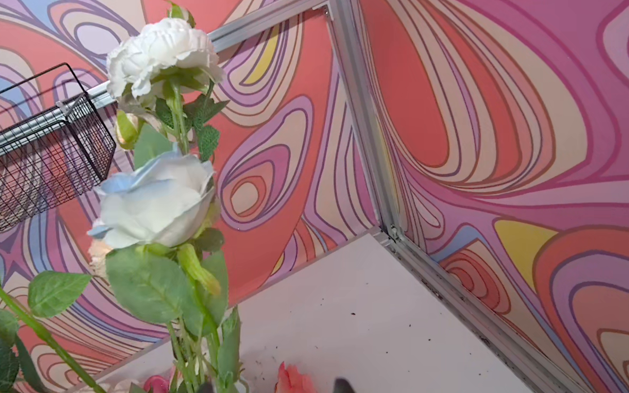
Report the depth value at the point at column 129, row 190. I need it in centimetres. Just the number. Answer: 19.0
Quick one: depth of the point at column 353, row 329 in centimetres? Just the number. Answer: 59.5
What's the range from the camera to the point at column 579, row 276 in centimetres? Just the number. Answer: 40.5
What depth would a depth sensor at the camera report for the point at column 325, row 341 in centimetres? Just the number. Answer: 59.1
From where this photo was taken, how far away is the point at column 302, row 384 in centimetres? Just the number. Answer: 47.6
